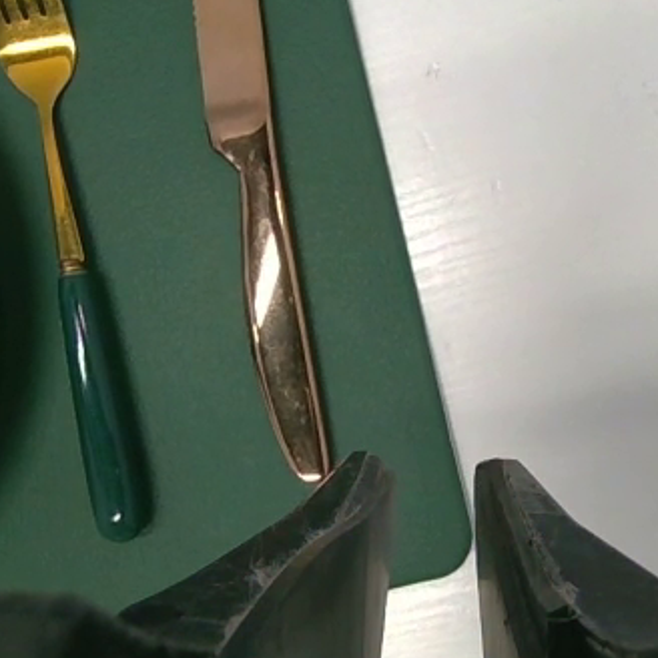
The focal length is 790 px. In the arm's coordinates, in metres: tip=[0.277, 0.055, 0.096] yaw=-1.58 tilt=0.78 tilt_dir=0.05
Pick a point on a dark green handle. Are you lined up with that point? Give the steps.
Dark green handle: at (99, 384)
Going straight down, the gripper lands at: (451, 408)
Gap right in the picture ≈ -0.104 m
Gap up in the picture ≈ 0.007 m
Picture right, in the arm's axes = (cos(yaw), sin(yaw)) = (cos(-1.58), sin(-1.58)) = (-0.009, -1.000)
Picture up, in the arm's axes = (-sin(yaw), cos(yaw)) = (1.000, -0.009)
Move = gap right × picture right + gap up × picture up = -0.104 × (-0.009, -1.000) + 0.007 × (1.000, -0.009) = (0.008, 0.104) m
Goal = tip + move = (0.277, 0.055) + (0.008, 0.104) = (0.285, 0.159) m
Distance to move = √(0.008² + 0.104²) = 0.104 m
Lined up (within 0.02 m)? 0.104 ≥ 0.02, so no
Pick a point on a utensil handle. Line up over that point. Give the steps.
Utensil handle: at (273, 297)
Going straight down, the gripper lands at: (451, 408)
Gap right in the picture ≈ -0.052 m
Gap up in the picture ≈ 0.034 m
Picture right, in the arm's axes = (cos(yaw), sin(yaw)) = (cos(-1.58), sin(-1.58)) = (-0.009, -1.000)
Picture up, in the arm's axes = (-sin(yaw), cos(yaw)) = (1.000, -0.009)
Move = gap right × picture right + gap up × picture up = -0.052 × (-0.009, -1.000) + 0.034 × (1.000, -0.009) = (0.034, 0.052) m
Goal = tip + move = (0.277, 0.055) + (0.034, 0.052) = (0.311, 0.107) m
Distance to move = √(0.034² + 0.052²) = 0.062 m
Lined up to begin with (within 0.02 m)? 0.062 ≥ 0.02, so no
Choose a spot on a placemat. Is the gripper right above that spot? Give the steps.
Placemat: at (157, 197)
Going straight down, the gripper lands at: (451, 408)
Gap right in the picture ≈ -0.089 m
Gap up in the picture ≈ 0.063 m
Picture right, in the arm's axes = (cos(yaw), sin(yaw)) = (cos(-1.58), sin(-1.58)) = (-0.009, -1.000)
Picture up, in the arm's axes = (-sin(yaw), cos(yaw)) = (1.000, -0.009)
Move = gap right × picture right + gap up × picture up = -0.089 × (-0.009, -1.000) + 0.063 × (1.000, -0.009) = (0.064, 0.088) m
Goal = tip + move = (0.277, 0.055) + (0.064, 0.088) = (0.341, 0.143) m
Distance to move = √(0.064² + 0.088²) = 0.109 m
Lined up (within 0.02 m)? 0.109 ≥ 0.02, so no
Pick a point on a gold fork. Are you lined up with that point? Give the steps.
Gold fork: at (23, 9)
Going straight down, the gripper lands at: (451, 408)
Gap right in the picture ≈ -0.125 m
Gap up in the picture ≈ 0.116 m
Picture right, in the arm's axes = (cos(yaw), sin(yaw)) = (cos(-1.58), sin(-1.58)) = (-0.009, -1.000)
Picture up, in the arm's axes = (-sin(yaw), cos(yaw)) = (1.000, -0.009)
Move = gap right × picture right + gap up × picture up = -0.125 × (-0.009, -1.000) + 0.116 × (1.000, -0.009) = (0.117, 0.124) m
Goal = tip + move = (0.277, 0.055) + (0.117, 0.124) = (0.394, 0.179) m
Distance to move = √(0.117² + 0.124²) = 0.170 m
Lined up (within 0.02 m)? 0.170 ≥ 0.02, so no
